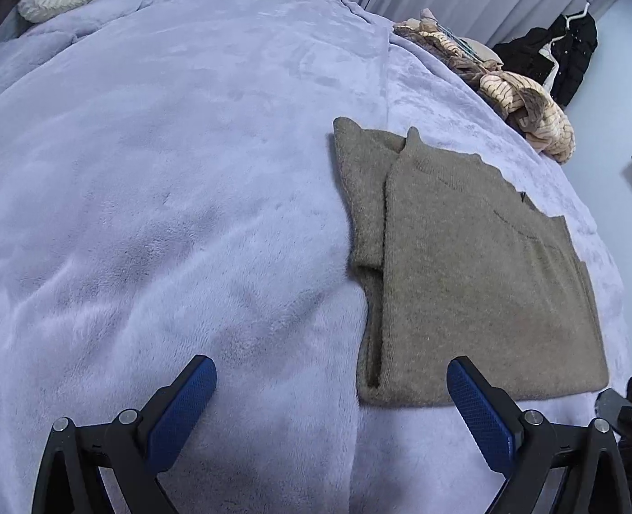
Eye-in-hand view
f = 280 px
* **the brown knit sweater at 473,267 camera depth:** 20.9 centimetres
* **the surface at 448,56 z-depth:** 59.7 centimetres
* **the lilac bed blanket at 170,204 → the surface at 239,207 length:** 4.6 centimetres
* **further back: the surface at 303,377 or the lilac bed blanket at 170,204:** the lilac bed blanket at 170,204
